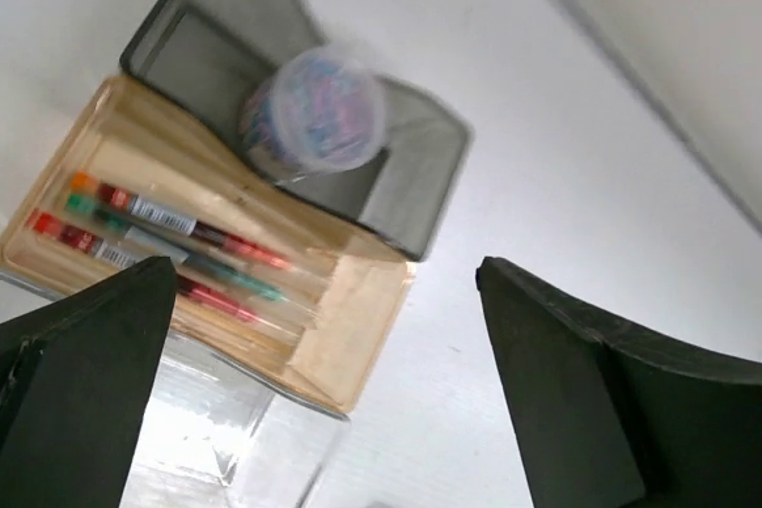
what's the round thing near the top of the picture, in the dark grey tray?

a small clear tub with a lid

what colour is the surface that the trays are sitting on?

white

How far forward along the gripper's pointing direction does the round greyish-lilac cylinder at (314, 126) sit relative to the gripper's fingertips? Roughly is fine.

~11cm.

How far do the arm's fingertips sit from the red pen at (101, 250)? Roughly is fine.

~15cm.

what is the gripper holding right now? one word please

nothing

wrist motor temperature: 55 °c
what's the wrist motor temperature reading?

55 °c

